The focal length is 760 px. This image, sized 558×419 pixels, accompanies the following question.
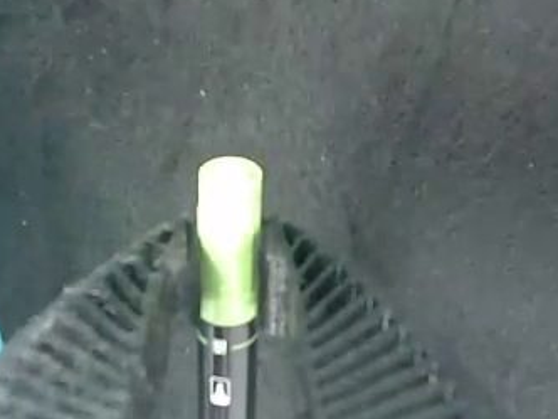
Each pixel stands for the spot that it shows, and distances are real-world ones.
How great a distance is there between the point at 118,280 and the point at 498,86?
9.9cm

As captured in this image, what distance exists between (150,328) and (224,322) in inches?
1.02

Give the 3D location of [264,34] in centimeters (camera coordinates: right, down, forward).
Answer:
(-0.3, -3.9, 16.6)

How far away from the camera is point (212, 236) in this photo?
0.122 meters

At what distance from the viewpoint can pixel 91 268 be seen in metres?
0.181

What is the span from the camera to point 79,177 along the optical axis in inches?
6.91

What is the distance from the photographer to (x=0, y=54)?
169mm

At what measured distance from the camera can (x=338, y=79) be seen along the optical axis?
6.61 inches

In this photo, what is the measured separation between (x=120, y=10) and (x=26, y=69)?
26mm

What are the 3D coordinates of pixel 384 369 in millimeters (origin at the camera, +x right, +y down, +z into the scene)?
(13, 20, 96)

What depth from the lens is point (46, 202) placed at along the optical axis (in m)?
0.177

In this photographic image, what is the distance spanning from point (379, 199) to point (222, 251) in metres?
0.061

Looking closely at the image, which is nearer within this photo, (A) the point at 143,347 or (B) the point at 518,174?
(A) the point at 143,347

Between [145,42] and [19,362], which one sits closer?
[19,362]

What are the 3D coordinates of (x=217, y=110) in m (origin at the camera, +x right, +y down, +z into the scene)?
(-0.014, -0.022, 0.170)

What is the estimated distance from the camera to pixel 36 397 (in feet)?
0.296

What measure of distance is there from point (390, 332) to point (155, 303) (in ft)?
0.105

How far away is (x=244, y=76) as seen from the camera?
16.8 centimetres

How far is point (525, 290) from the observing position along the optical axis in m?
0.179

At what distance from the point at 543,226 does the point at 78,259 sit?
0.108 metres

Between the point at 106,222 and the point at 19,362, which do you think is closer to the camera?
the point at 19,362
